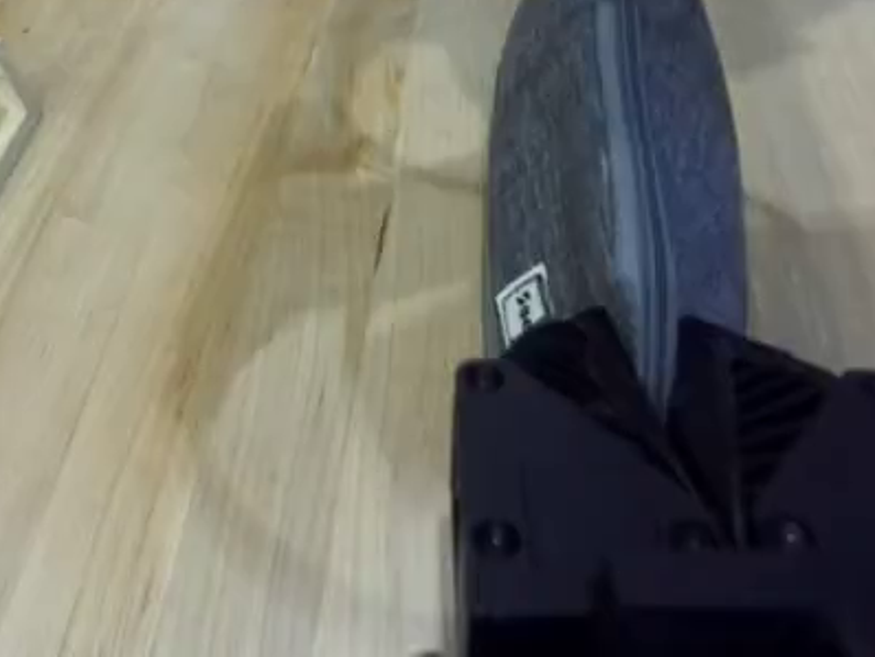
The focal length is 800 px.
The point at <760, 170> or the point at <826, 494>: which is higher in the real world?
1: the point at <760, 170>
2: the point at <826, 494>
2

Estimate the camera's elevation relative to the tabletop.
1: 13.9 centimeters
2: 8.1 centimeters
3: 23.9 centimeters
3

